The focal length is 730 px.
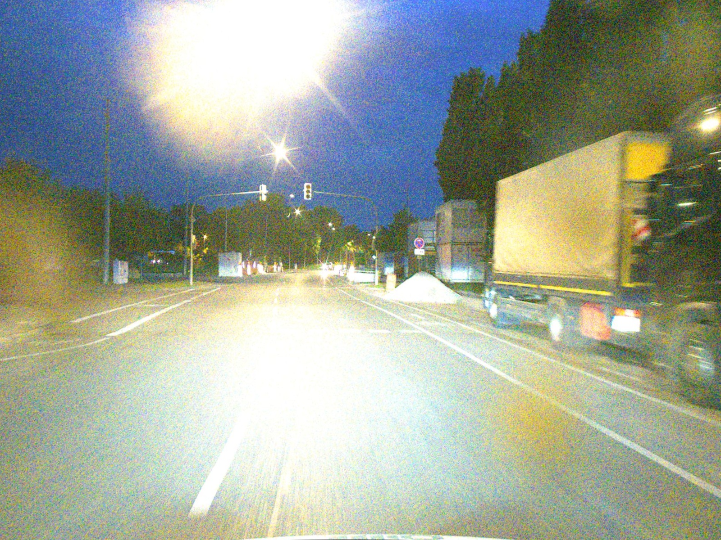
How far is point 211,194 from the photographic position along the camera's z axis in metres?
48.5

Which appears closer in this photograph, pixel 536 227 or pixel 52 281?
pixel 536 227

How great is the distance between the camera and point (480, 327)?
1863 cm

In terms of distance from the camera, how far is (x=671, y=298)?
9.54 m

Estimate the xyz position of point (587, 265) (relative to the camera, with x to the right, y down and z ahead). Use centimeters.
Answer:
(399, -8, 1285)

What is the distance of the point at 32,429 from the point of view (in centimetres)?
683

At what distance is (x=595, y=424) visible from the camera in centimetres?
721

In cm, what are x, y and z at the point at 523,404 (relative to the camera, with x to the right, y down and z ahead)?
(182, 143, 816)

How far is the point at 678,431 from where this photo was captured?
7.09m

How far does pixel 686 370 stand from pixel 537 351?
450 cm

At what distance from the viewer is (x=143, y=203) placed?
54.2 meters

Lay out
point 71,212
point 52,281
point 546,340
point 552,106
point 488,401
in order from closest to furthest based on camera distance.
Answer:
point 488,401 → point 546,340 → point 552,106 → point 52,281 → point 71,212

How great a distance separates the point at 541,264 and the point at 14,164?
32.0 meters

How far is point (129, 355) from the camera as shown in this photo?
40.7ft

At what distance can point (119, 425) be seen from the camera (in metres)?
7.04

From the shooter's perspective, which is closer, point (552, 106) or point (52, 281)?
point (552, 106)

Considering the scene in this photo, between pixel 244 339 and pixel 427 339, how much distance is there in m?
3.79

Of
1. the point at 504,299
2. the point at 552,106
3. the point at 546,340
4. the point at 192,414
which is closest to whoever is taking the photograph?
the point at 192,414

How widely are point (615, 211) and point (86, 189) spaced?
144ft

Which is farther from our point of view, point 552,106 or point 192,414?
point 552,106

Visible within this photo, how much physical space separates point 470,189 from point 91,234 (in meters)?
29.0

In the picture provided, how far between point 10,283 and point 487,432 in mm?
38744

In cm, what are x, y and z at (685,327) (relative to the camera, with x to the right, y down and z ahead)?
(416, 71, 941)
